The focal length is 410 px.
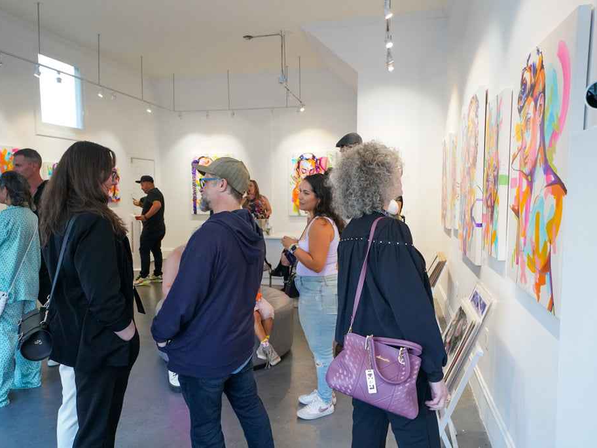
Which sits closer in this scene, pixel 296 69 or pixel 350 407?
pixel 350 407

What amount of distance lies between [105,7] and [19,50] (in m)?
1.43

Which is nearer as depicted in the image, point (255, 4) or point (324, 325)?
point (324, 325)

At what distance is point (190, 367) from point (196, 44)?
6409 mm

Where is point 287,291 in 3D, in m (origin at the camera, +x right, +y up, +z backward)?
(-0.09, -0.50, -3.06)

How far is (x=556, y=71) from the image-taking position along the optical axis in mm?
1581

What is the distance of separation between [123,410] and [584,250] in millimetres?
3273

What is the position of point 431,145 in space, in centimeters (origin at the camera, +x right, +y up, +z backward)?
(183, 109, -572)

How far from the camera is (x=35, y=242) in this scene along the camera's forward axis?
3.24m

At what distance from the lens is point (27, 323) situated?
2192 millimetres

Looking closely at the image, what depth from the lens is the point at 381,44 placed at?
5795mm

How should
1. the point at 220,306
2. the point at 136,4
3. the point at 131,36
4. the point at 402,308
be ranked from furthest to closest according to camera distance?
the point at 131,36
the point at 136,4
the point at 220,306
the point at 402,308

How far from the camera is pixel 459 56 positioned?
4502 millimetres

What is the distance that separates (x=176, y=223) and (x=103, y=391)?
302 inches

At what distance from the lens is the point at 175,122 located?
9201 millimetres

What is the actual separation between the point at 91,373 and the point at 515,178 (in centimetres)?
226

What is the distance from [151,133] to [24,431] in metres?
7.20

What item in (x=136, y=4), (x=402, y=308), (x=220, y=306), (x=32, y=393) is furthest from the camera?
(x=136, y=4)

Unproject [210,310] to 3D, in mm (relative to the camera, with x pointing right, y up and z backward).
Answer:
(-385, -378, -1784)

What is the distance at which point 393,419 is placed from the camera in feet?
5.13

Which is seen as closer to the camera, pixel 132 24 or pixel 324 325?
pixel 324 325

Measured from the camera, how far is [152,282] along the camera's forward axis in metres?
7.49

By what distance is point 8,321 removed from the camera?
126 inches
